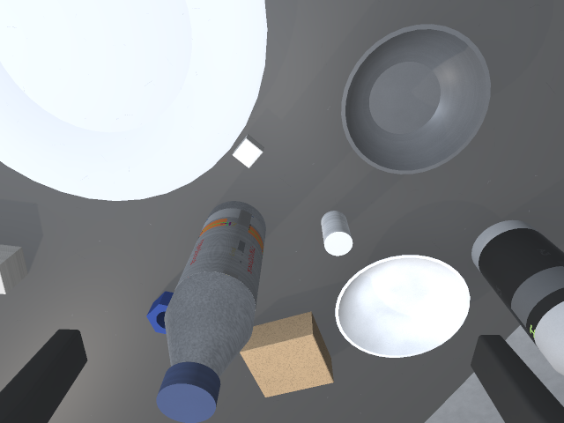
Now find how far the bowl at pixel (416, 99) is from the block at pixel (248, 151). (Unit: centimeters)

13.7 cm

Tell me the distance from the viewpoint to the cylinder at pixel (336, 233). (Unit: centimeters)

30.2 cm

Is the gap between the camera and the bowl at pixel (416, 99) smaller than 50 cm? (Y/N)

Y

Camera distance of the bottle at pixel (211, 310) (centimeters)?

21.3 cm

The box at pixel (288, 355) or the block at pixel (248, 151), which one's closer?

the block

